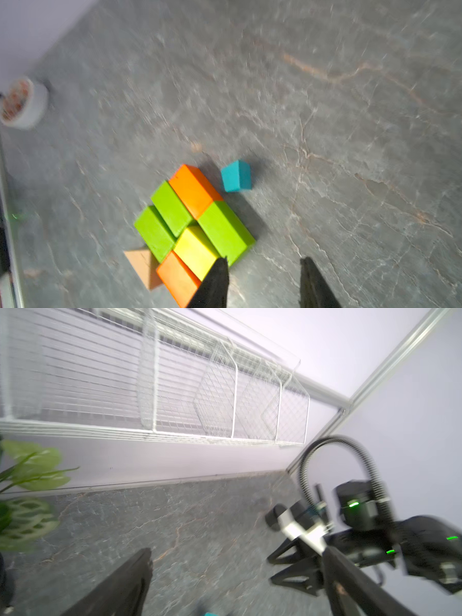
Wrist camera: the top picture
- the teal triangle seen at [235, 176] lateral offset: 3.0 centimetres to the left.
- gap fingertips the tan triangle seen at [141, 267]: 22.1 centimetres.
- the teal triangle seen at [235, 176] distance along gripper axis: 14.0 centimetres.
